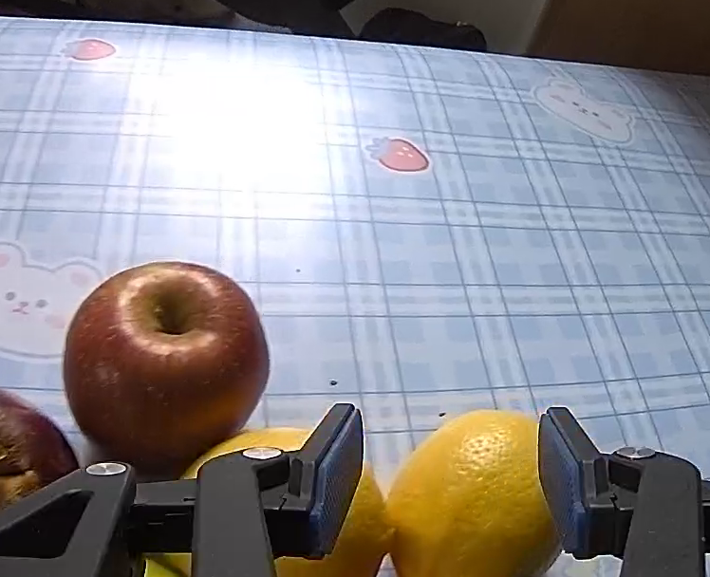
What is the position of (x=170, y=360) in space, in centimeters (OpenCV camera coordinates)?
(-5.1, 2.0, 18.9)

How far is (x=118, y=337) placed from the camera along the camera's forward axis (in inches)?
7.45

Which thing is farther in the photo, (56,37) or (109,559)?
(56,37)

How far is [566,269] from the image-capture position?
31.5cm

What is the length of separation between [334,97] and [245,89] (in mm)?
47

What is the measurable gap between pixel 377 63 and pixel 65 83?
0.575 feet

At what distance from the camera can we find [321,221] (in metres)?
0.306

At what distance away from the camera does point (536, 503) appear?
0.182 metres

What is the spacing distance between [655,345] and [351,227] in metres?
0.145

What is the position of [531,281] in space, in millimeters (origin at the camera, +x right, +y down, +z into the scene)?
(77, -3, 306)

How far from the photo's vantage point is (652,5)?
1.623 feet

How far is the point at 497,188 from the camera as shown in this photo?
34.1 cm

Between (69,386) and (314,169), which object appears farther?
(314,169)

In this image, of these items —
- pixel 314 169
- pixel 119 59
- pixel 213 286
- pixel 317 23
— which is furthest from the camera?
pixel 317 23

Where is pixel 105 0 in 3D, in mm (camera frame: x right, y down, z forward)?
(-455, -500, 1134)

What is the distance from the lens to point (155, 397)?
186 mm

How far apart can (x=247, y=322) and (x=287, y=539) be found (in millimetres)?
110

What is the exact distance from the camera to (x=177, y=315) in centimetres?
20.0

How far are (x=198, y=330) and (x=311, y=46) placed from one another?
248mm

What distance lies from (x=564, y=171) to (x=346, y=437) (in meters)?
0.270

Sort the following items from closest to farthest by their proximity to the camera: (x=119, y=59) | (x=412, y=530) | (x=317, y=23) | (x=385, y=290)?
(x=412, y=530), (x=385, y=290), (x=119, y=59), (x=317, y=23)

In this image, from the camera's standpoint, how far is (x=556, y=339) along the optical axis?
0.289 meters

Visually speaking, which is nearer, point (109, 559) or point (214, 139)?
point (109, 559)
